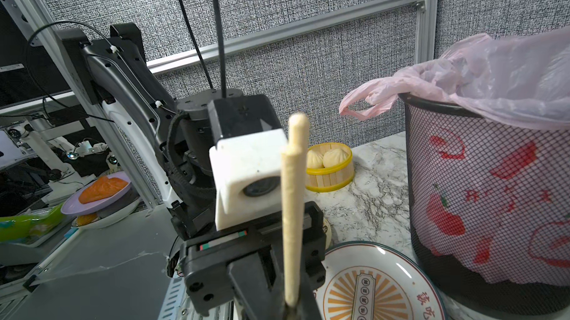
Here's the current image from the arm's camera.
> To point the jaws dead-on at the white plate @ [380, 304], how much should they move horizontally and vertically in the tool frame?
Right by 12.9 cm, then down by 22.2 cm.
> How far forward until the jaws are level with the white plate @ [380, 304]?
13.3 cm.
